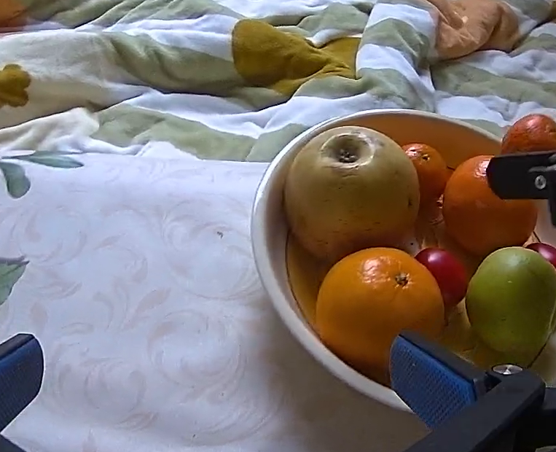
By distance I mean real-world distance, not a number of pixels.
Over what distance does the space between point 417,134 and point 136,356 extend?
212 millimetres

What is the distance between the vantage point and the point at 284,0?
2.739 ft

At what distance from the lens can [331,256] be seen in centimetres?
26.7

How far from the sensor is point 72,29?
0.661 metres

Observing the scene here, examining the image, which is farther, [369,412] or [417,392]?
[369,412]

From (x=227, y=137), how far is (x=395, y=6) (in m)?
0.351

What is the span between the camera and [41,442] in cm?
21.5

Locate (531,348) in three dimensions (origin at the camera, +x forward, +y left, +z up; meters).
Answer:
(0.237, -0.123, -0.058)

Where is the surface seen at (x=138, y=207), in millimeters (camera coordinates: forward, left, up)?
(308, 80, 11)

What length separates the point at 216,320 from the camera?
266 millimetres

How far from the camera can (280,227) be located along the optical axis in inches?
11.04

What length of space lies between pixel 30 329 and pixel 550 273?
25.6 centimetres

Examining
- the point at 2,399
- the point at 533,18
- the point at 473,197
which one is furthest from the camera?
the point at 533,18

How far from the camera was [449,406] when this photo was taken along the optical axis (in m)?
0.111

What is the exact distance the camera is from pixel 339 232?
25.6cm

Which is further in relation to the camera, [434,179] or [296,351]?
[434,179]

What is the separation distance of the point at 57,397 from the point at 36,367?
0.111m

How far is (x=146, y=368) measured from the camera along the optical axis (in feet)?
0.805

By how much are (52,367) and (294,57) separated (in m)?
0.525

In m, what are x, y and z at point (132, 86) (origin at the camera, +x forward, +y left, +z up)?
(0.650, 0.181, 0.176)

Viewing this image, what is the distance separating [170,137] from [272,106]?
0.446 ft

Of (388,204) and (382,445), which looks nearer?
(382,445)

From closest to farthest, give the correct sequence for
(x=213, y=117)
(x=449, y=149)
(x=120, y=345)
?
(x=120, y=345)
(x=449, y=149)
(x=213, y=117)
